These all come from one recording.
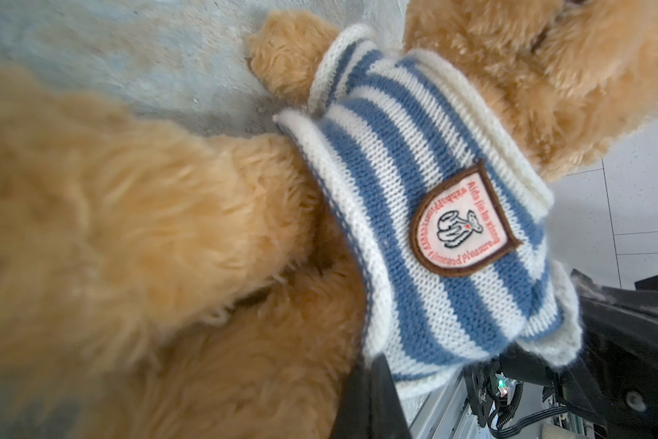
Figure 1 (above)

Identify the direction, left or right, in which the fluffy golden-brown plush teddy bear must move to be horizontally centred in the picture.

Right.

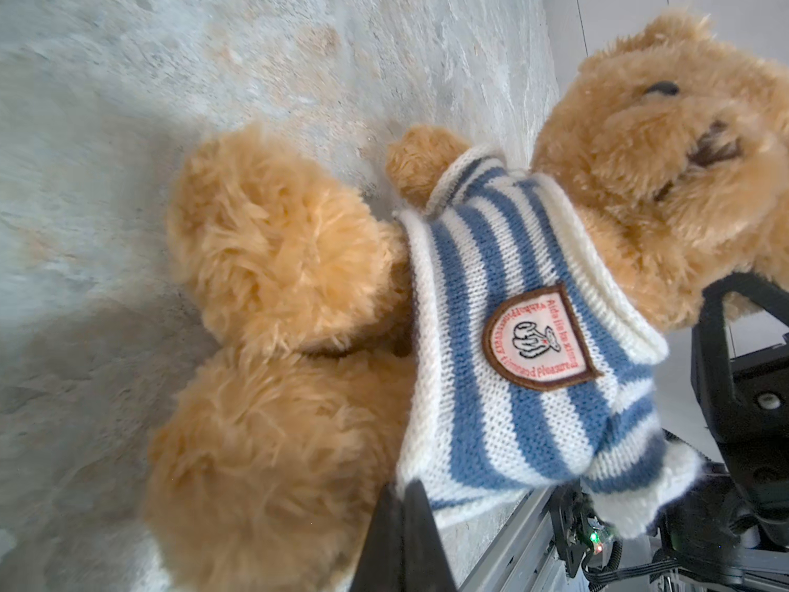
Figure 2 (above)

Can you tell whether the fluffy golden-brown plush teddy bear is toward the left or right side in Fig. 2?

Right.

